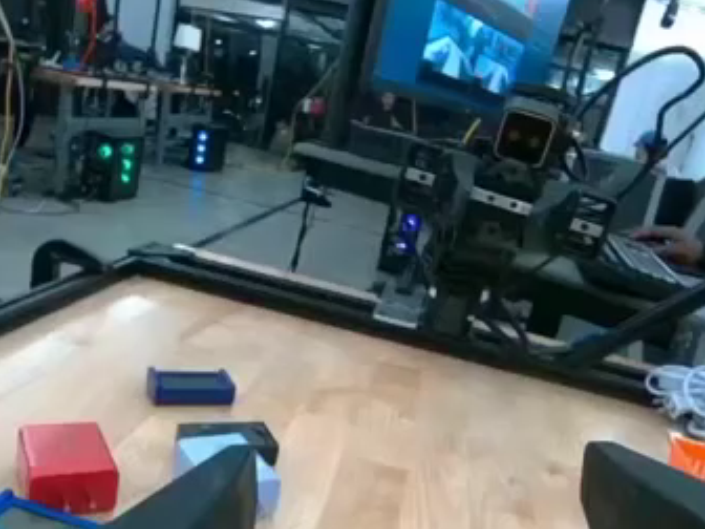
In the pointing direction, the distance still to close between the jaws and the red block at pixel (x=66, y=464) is 0.225 m.
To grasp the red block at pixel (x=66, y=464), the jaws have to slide left.
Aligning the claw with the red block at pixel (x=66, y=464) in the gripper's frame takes 0.166 m to the left and 0.129 m down.
